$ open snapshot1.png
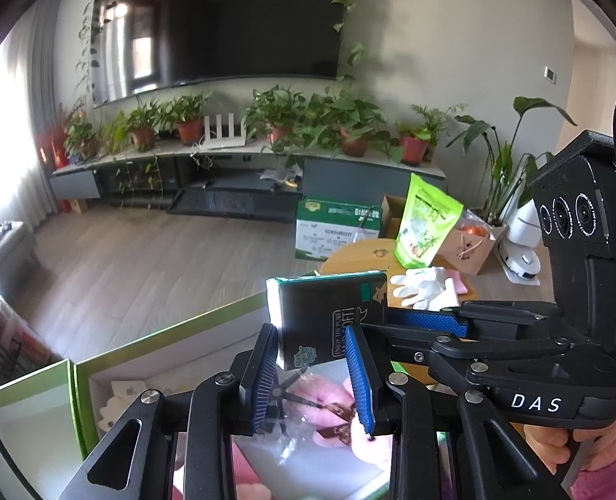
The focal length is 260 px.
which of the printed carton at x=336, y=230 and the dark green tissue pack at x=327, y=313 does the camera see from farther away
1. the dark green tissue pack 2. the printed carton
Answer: 2
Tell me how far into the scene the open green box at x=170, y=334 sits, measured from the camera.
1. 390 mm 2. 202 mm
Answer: 2
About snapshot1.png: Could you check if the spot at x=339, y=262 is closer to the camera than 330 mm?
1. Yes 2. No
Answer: 2
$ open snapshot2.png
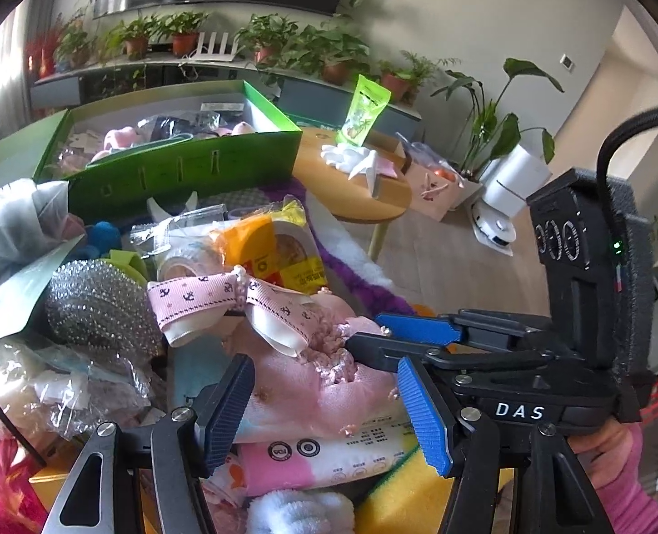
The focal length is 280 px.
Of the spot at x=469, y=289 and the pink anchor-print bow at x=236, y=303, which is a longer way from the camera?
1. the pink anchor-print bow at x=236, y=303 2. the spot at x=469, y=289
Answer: 2
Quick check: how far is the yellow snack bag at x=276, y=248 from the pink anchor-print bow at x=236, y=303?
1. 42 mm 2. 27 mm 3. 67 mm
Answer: 3
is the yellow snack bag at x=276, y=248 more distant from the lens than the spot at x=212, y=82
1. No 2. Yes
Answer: 1
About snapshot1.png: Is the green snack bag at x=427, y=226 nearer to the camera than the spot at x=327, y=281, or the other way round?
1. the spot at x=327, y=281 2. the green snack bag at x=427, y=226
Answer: 1
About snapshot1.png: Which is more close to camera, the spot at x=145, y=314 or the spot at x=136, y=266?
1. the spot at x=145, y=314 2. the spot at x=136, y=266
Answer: 1
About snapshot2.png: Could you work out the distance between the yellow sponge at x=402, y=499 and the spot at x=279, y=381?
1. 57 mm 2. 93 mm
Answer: 2
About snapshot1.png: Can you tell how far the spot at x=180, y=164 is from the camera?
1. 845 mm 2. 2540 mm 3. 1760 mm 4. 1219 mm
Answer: 4
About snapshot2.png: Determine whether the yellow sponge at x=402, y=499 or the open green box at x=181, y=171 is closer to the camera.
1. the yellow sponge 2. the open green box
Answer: 1
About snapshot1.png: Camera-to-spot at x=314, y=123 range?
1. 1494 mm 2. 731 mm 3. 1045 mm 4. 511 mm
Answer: 3
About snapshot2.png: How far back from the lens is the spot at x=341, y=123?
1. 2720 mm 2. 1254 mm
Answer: 2
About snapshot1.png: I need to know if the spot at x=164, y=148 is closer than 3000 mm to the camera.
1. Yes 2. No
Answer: 1
